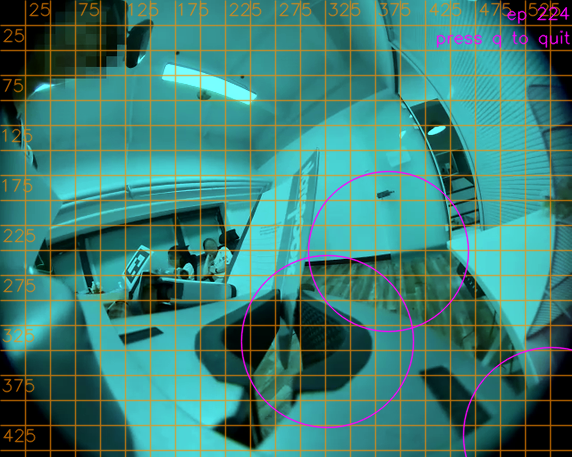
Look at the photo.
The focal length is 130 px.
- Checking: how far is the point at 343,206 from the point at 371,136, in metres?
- 1.09 m
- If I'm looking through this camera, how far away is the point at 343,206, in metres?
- 1.97 m
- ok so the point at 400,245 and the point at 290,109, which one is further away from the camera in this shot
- the point at 290,109
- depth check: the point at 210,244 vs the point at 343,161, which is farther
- the point at 343,161
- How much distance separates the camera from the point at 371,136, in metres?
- 1.45 m
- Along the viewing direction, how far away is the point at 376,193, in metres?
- 1.61 m
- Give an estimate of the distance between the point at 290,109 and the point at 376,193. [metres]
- 2.24 m
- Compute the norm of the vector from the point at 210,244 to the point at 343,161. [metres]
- 2.14 m
